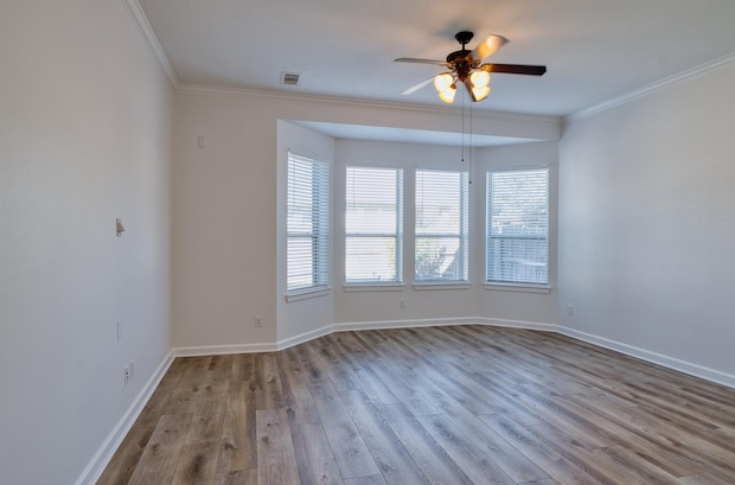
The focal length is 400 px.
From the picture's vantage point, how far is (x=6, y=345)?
4.45 feet

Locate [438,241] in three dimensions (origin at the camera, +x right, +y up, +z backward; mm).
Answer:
(1011, 18, -5811)

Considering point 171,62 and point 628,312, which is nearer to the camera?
point 171,62

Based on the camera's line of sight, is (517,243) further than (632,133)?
Yes

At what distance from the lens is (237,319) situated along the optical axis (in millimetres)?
4342

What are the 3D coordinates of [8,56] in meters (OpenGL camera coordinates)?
(-1.21, 0.63, -1.36)

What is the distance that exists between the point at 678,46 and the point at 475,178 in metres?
2.86

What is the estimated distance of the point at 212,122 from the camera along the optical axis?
423 cm

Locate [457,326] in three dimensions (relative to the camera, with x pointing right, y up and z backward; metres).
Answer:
(1.26, -1.18, -5.71)

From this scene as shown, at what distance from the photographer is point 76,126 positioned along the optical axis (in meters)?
1.89

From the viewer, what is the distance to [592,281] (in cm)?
492

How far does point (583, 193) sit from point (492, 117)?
4.84 ft

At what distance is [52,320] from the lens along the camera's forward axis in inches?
65.8

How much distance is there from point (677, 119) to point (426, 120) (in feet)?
8.30

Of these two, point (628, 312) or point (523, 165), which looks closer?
point (628, 312)

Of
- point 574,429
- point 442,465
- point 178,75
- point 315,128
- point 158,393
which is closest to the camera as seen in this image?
point 442,465

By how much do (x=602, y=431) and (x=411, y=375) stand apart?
61.0 inches

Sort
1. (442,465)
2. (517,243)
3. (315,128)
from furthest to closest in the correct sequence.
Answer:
(517,243), (315,128), (442,465)

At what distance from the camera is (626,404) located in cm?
313

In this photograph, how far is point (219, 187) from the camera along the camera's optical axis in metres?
4.26

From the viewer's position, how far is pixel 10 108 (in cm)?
137

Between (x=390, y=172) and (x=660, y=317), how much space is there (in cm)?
349

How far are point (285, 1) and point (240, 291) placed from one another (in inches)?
111
